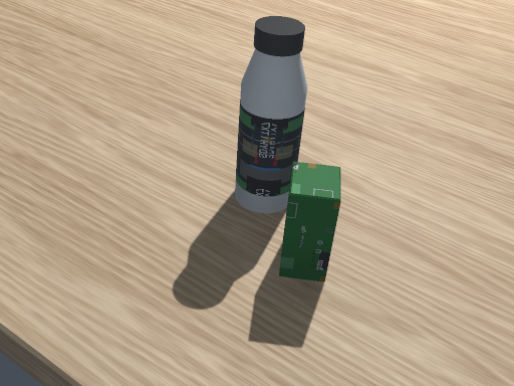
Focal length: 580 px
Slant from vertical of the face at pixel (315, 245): 0°
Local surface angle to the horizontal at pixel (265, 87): 72°
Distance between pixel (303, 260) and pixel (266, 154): 7.5 centimeters
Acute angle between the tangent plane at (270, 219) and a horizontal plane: 0°
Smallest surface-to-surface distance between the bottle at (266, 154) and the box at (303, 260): 3.0 centimeters
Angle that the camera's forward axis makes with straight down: 53°
